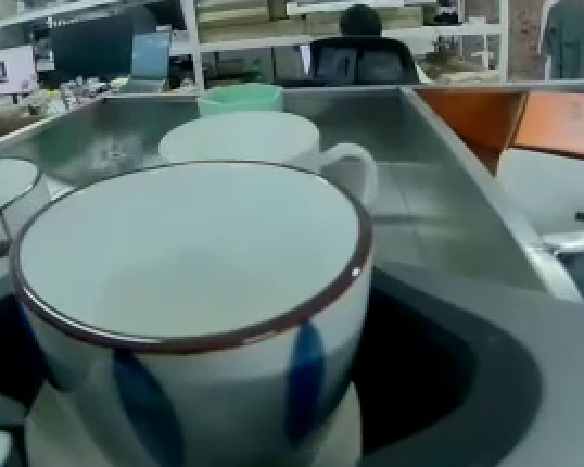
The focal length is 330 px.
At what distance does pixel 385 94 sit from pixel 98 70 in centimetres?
185.3

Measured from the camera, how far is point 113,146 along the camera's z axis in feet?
1.09

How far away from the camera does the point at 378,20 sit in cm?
113.6

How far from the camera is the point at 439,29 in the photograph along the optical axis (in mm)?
1619

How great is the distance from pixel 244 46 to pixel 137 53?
0.68 metres

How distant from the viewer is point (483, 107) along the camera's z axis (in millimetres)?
288

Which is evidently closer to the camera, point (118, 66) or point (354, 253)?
point (354, 253)

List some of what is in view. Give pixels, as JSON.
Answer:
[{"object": "white box", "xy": [572, 187]}, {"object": "white cup", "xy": [194, 307]}]

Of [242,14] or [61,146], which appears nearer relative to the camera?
[61,146]

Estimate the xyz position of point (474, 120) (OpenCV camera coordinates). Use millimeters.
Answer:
(178, -93, 297)

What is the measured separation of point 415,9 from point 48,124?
199.1 cm

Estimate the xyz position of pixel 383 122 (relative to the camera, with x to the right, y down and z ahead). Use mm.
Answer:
(87, -96, 296)

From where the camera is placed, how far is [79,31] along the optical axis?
1349 mm

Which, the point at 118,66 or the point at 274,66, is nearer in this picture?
the point at 118,66

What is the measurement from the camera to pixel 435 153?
206 millimetres

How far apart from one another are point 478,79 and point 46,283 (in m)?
2.32

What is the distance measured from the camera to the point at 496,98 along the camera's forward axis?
11.05 inches

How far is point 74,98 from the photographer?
1.41 metres
